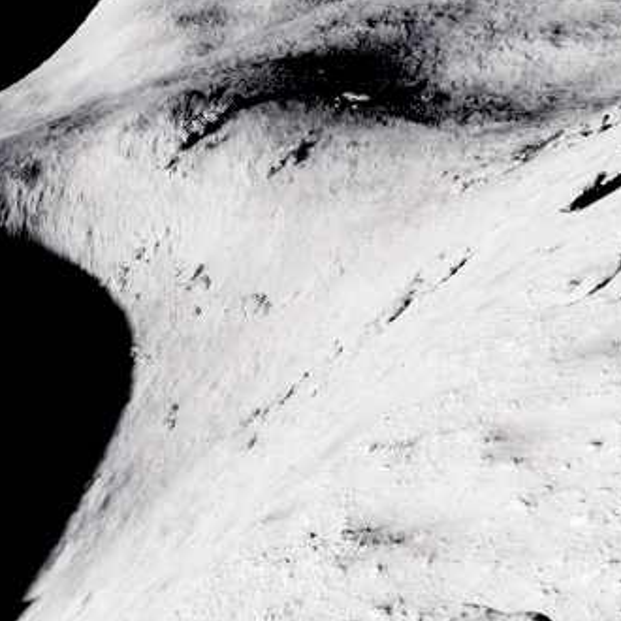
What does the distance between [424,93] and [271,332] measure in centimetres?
3562

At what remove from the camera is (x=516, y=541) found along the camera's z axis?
10.2 ft

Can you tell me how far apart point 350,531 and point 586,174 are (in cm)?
1225

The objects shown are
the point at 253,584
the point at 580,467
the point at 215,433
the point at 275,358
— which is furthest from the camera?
the point at 275,358

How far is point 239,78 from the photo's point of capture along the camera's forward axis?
72.6 metres

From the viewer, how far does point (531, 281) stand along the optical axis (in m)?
7.75

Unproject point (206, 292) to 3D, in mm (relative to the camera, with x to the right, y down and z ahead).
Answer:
(-8856, -1400, 49106)

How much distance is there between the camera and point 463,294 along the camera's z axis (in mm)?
11789

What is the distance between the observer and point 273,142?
5835cm

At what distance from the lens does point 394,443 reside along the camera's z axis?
210 inches

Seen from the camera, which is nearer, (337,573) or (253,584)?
(337,573)

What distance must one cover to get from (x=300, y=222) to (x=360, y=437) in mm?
42710

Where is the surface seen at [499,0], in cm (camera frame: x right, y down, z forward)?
(2299, -3883, 8358)

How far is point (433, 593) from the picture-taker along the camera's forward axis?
3.06m

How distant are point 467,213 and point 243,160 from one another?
33.1 m

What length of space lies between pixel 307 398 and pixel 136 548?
28.7 feet

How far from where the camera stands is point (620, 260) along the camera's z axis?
4.87 m

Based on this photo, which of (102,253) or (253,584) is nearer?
(253,584)

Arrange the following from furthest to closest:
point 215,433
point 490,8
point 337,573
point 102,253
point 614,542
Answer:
point 490,8, point 102,253, point 215,433, point 337,573, point 614,542

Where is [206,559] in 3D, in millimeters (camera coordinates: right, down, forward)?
(-1165, 2744, 6342)

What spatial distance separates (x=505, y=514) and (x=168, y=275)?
52.6 metres

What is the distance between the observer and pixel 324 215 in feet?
153

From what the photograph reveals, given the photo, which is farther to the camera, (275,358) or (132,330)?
(132,330)
